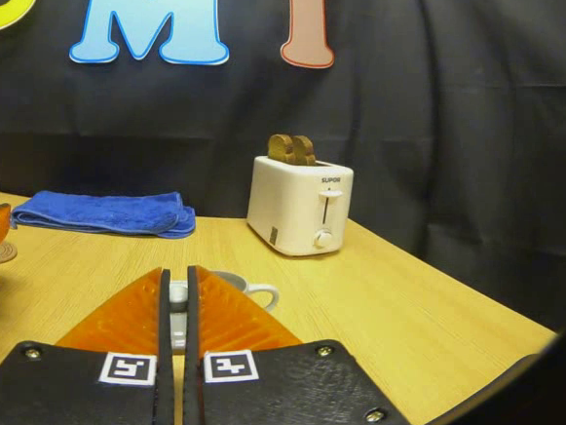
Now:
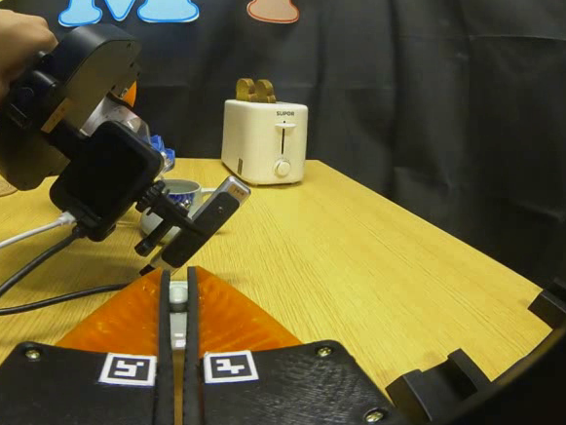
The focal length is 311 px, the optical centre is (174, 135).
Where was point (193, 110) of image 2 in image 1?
[217, 165]
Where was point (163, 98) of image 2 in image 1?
[183, 151]
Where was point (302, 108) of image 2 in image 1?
[347, 172]
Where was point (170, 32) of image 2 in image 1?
[195, 75]
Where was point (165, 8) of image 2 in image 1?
[190, 47]
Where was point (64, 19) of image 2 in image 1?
[76, 53]
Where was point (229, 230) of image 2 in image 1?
hidden
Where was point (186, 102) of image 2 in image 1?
[210, 157]
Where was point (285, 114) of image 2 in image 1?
[331, 181]
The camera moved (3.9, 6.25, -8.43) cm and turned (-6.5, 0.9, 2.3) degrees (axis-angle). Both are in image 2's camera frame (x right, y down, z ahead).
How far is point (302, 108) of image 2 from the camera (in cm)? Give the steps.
Match in image 1: (347, 172)
Lens distortion: too large to triangulate
Depth ≈ 53.3 cm
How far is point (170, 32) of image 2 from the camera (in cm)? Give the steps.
Match in image 1: (195, 75)
Lens distortion: too large to triangulate
Depth ≈ 72.5 cm
